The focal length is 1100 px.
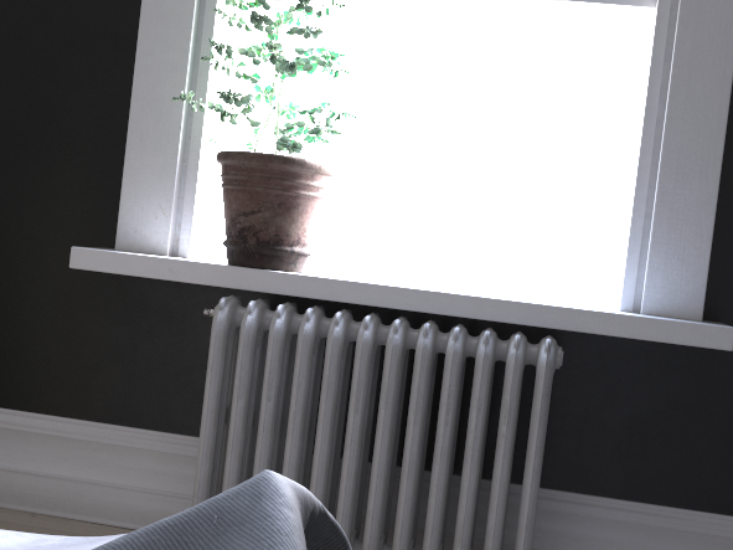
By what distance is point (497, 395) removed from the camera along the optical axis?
3.47 m

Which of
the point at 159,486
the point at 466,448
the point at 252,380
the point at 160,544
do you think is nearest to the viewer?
the point at 160,544

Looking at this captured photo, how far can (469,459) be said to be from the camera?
3099mm

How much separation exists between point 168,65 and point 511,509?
178 cm

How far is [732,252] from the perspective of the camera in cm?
334

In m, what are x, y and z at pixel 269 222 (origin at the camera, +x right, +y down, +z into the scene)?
(-0.29, -0.15, 3.29)

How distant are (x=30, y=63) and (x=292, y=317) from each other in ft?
4.34

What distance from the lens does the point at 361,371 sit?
3.15 metres

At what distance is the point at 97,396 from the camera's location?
371cm

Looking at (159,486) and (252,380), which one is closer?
(252,380)

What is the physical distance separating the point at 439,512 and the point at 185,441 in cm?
97

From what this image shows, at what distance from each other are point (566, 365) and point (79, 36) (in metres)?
1.94

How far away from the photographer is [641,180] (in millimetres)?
3281

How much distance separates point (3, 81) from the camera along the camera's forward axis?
3.76 meters

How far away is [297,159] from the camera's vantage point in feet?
10.7

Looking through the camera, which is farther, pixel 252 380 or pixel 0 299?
pixel 0 299

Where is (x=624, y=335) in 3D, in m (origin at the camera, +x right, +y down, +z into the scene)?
(0.73, 0.17, 3.11)

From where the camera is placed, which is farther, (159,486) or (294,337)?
(159,486)

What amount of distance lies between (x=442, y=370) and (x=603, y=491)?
0.63m

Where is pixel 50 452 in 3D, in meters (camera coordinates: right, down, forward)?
(-1.06, 0.60, 3.72)

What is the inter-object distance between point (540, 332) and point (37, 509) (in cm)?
177

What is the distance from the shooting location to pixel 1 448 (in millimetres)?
3747

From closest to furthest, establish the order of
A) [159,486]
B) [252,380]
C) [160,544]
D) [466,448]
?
[160,544] → [466,448] → [252,380] → [159,486]
